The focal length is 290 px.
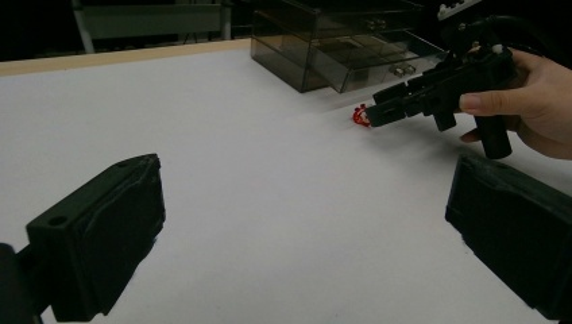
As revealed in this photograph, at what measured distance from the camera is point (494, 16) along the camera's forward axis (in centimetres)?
25.2

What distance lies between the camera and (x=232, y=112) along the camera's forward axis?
342 mm

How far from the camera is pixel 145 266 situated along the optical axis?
7.34 inches

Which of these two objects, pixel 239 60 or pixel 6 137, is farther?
pixel 239 60

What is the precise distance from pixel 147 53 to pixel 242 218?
373 millimetres

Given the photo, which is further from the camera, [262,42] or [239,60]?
[239,60]

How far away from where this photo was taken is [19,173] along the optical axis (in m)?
0.230

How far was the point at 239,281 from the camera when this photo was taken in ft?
0.616

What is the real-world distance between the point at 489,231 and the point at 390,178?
21.4 centimetres

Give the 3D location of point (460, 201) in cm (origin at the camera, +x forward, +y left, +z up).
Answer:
(8.8, -5.3, -1.2)

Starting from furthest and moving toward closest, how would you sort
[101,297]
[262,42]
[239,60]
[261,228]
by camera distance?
[239,60], [262,42], [261,228], [101,297]

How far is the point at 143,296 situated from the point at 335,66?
0.295 meters

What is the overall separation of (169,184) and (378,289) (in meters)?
0.179

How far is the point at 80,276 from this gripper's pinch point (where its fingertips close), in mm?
77

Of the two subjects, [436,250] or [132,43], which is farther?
[132,43]

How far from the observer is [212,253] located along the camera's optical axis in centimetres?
20.1

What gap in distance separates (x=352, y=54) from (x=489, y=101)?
0.204 metres

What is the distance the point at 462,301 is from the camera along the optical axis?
198 mm

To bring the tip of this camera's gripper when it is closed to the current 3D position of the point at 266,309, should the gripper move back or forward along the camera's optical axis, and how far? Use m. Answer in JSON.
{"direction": "forward", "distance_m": 0.063}

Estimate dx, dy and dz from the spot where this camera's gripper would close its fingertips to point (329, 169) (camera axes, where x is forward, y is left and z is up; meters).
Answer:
(0.174, -0.033, 0.000)

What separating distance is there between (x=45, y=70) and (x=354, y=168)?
0.417 m

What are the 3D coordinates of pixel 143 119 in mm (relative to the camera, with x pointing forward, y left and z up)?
(307, 150, 45)

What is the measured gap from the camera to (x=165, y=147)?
27.8 centimetres

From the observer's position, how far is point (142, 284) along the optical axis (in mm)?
178

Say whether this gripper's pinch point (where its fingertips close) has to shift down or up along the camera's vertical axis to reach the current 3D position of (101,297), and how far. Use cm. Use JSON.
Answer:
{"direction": "down", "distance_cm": 2.2}

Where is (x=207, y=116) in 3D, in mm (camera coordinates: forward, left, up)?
(328, 89, 51)

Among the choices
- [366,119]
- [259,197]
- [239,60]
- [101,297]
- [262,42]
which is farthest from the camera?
[239,60]
